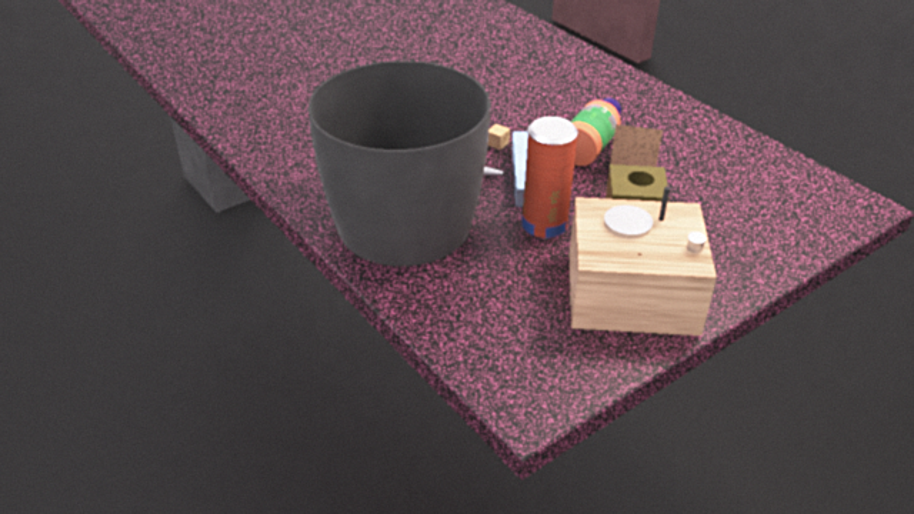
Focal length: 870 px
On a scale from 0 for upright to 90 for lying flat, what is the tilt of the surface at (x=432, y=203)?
approx. 6°
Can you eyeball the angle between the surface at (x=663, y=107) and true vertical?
approx. 90°
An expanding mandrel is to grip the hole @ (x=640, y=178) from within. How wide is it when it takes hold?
approx. 3.0 cm
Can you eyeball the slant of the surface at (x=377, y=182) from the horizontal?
approx. 87°
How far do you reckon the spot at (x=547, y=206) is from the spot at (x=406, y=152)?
approx. 19.7 cm
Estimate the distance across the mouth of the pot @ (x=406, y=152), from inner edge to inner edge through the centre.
approx. 18.6 cm
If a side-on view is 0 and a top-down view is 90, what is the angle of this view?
approx. 39°
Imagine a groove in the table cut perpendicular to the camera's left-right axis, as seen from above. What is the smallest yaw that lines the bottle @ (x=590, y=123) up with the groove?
approx. 29°
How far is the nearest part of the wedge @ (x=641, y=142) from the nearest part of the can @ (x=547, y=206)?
approx. 11.3 cm
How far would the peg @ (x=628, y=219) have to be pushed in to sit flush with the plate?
approx. 0.6 cm
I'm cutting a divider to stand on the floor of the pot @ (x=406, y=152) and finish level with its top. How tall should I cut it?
approx. 15.8 cm
